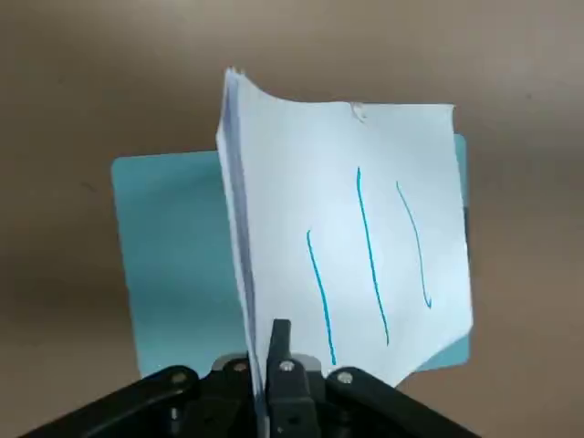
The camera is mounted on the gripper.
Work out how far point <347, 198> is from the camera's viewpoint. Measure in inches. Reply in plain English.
The distance from the camera to point <347, 198> is 8.0 inches.
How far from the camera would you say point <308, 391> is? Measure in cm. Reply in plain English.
Point <308, 391> has a depth from the camera of 9.7 centimetres.
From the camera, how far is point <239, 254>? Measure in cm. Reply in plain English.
Point <239, 254> has a depth from the camera of 10.0 centimetres.
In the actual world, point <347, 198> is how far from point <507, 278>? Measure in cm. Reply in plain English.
In the real scene, point <347, 198> and point <507, 278> are separated by 23.8 centimetres, point to point.
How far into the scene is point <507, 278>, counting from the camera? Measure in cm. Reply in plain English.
Point <507, 278> is at a depth of 34.4 centimetres.
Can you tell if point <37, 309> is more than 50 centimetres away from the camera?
Nope.
